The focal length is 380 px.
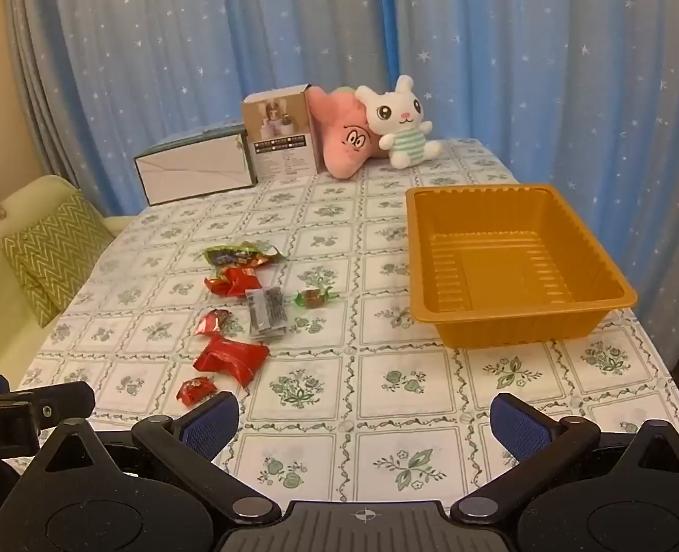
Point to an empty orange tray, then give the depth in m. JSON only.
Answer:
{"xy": [624, 298], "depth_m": 0.279}

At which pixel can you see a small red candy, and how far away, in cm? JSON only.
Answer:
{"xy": [196, 389], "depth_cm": 34.9}

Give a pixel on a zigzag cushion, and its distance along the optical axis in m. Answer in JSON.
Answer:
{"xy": [52, 251], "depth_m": 1.108}

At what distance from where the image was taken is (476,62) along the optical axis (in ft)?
2.641

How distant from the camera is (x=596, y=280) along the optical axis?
13.30 inches

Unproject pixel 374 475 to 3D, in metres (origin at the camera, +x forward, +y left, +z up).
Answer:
(0.266, -0.025, -0.152)

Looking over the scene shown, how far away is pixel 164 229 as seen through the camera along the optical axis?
69.8cm

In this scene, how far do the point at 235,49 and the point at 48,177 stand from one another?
0.984 m

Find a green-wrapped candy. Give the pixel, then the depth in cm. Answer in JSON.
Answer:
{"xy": [316, 299], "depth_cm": 44.0}

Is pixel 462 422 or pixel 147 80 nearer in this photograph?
pixel 462 422

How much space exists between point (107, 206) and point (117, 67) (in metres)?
0.624

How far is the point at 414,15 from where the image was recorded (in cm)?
73.9

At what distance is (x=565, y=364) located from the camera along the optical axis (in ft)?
1.030

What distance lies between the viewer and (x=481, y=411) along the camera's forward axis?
0.296 meters

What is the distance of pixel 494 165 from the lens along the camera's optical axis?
2.364 feet

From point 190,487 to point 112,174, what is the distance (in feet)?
5.430

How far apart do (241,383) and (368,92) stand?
609 millimetres

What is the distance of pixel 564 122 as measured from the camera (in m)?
0.816

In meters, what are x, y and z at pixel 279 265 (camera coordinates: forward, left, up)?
(0.534, 0.083, 0.015)

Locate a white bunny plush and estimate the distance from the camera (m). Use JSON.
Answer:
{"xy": [400, 120], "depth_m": 0.699}

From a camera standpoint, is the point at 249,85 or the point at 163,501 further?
the point at 249,85

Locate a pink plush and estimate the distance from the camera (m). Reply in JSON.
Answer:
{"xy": [345, 140], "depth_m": 0.746}

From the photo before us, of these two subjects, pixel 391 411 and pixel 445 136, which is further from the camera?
pixel 445 136
